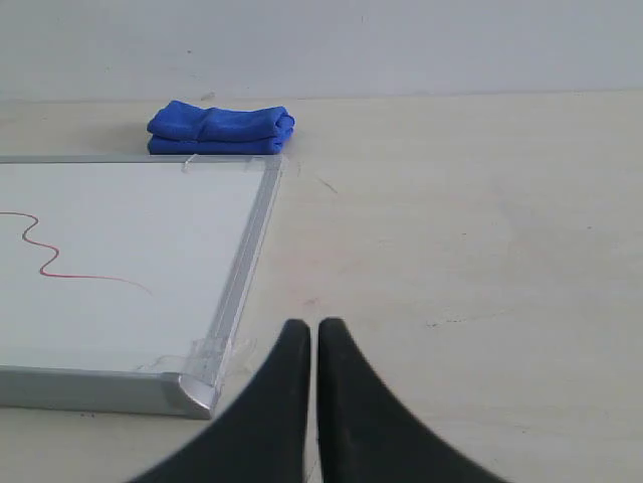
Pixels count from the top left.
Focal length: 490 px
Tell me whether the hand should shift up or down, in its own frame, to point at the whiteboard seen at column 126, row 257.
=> Move down.
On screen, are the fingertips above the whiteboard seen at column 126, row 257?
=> No.
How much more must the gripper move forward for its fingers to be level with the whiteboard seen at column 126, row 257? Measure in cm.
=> Around 28.5 centimetres forward.
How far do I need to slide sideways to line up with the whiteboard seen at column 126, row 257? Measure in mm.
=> Probably 161 millimetres left.
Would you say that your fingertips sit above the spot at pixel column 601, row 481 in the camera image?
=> Yes.
